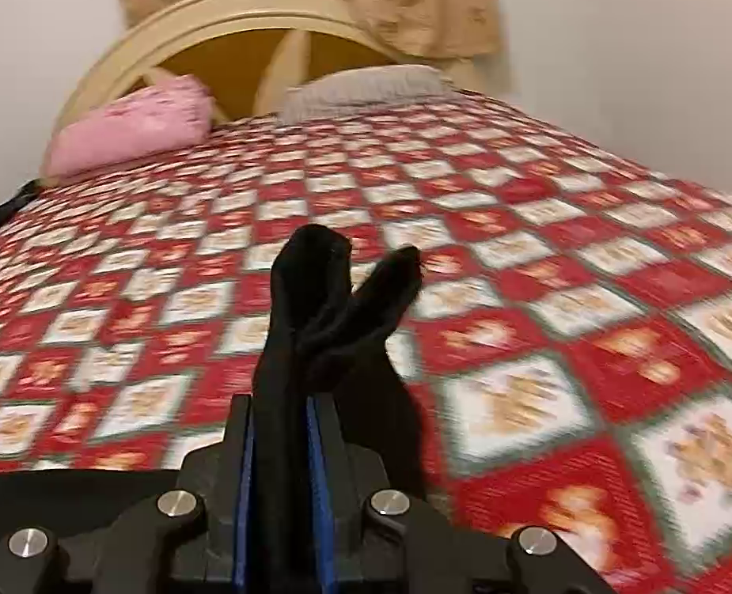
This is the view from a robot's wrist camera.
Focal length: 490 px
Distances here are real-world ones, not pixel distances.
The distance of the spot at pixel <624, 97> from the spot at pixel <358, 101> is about 1.24 meters.
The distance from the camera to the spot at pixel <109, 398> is 0.41 meters.
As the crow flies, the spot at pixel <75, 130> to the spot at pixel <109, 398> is 1.47 meters.
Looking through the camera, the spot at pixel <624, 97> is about 1.80 meters away.
